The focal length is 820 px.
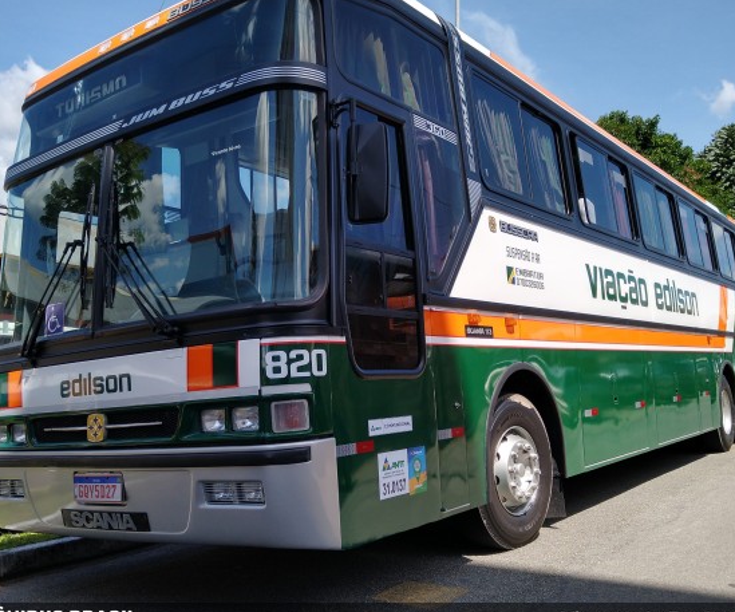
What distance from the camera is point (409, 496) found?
4421 mm

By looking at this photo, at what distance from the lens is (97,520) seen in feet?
14.7

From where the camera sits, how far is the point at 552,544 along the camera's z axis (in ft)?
19.7

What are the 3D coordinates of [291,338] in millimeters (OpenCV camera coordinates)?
(-362, 152, 3896)

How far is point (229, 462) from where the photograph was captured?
12.7ft

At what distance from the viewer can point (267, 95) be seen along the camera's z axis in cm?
421

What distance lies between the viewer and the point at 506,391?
19.0 ft

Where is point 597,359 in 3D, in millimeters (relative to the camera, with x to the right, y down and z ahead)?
(1990, 462, 7124)

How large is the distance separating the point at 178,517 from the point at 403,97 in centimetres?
274

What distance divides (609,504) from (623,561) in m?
2.35

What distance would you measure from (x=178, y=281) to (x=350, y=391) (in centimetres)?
107

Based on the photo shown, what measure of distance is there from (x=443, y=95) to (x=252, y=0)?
1511 mm

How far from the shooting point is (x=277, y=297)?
13.0 feet

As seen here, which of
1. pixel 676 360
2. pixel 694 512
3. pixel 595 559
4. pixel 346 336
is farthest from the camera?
pixel 676 360

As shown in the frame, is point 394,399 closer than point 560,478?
Yes

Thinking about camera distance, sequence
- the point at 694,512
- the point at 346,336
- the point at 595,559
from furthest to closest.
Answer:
1. the point at 694,512
2. the point at 595,559
3. the point at 346,336

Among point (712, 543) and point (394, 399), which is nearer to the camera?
point (394, 399)

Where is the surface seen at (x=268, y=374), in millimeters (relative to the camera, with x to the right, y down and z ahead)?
(-468, 322, 3882)

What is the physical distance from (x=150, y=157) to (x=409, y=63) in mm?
1704

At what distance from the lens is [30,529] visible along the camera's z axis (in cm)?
492

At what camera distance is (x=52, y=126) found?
529 cm

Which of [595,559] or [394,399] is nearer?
[394,399]

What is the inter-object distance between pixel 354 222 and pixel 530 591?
2.36 meters
